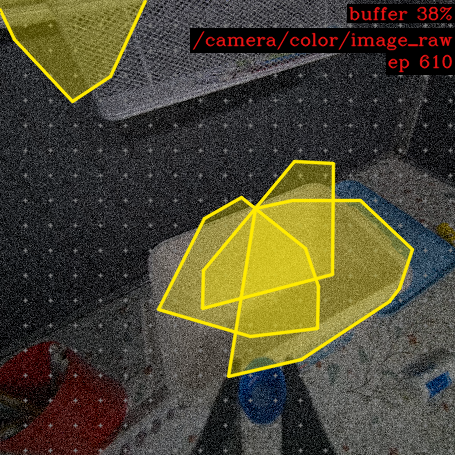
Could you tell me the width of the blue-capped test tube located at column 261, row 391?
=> 1.4 centimeters
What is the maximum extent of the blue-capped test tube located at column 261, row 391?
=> 2.2 centimeters
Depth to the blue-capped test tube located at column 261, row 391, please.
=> 7.6 centimeters
